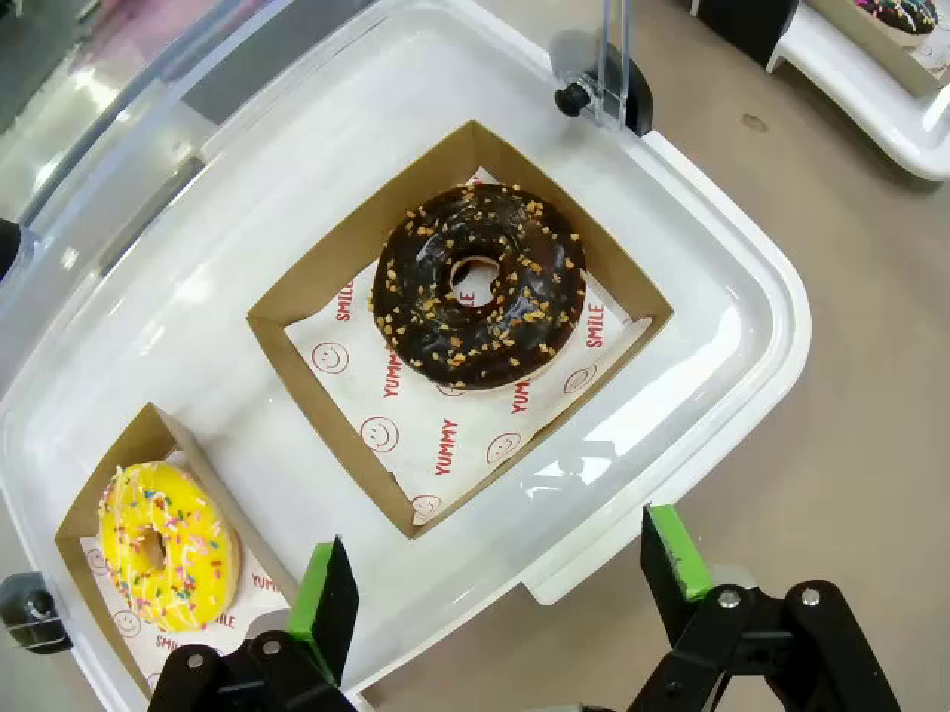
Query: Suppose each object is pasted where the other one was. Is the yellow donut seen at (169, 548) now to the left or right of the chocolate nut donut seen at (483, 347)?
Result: right
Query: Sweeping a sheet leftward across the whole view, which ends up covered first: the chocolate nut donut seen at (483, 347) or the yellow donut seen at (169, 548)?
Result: the chocolate nut donut
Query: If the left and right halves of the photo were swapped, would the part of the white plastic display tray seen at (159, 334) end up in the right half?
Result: yes
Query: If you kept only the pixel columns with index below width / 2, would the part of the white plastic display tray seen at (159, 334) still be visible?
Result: yes
